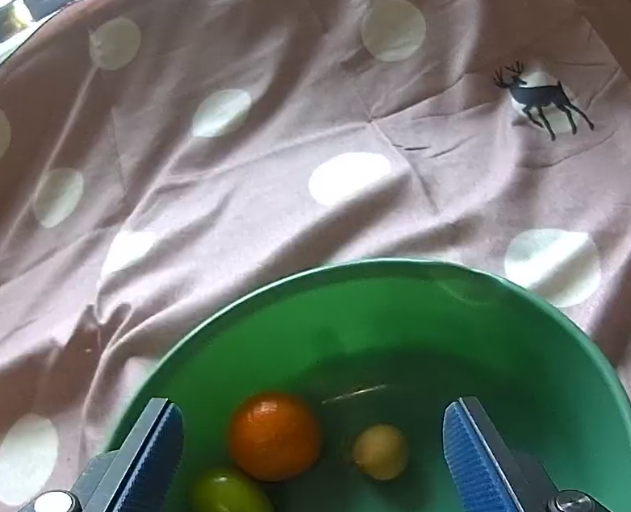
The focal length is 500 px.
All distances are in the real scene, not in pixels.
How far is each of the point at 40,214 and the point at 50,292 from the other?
4.82 inches

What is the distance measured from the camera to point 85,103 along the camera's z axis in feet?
1.701

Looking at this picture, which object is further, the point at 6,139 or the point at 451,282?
the point at 6,139

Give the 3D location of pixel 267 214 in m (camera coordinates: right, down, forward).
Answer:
(-0.039, -0.033, 0.402)

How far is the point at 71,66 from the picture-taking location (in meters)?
0.524

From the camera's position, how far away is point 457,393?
23.2 centimetres

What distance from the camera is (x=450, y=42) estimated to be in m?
0.450

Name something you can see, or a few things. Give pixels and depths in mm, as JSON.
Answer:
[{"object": "green bowl", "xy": [482, 305], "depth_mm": 204}]

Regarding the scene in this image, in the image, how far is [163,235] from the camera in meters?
0.397

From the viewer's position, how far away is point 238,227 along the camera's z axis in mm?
400

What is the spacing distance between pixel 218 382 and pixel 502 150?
0.291m

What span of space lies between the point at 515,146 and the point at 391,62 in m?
0.167

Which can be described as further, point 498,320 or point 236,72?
point 236,72

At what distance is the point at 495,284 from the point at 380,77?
0.341m

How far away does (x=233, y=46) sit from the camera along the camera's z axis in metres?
0.523

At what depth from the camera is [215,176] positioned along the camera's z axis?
46.0 cm

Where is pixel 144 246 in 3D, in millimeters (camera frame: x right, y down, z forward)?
(-139, -9, 389)

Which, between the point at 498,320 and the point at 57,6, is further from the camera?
the point at 57,6
